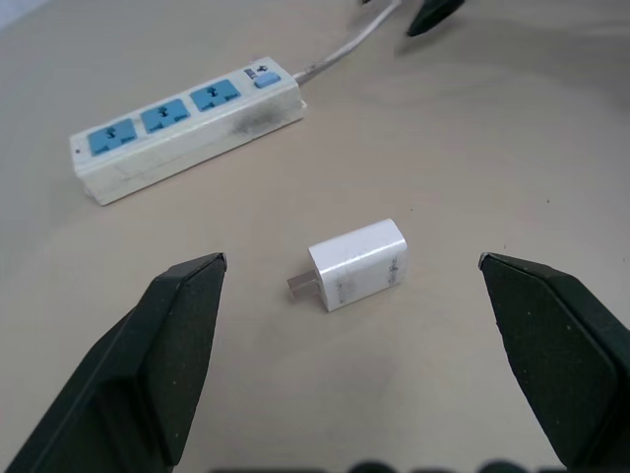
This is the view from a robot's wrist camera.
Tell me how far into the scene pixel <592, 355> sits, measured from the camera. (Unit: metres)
0.062 metres.
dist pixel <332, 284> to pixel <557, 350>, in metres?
0.119 metres.
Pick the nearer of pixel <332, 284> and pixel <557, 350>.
Pixel <557, 350>.
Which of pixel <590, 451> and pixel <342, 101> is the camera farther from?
Pixel <342, 101>.
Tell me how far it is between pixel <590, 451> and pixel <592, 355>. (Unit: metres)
0.016 metres.
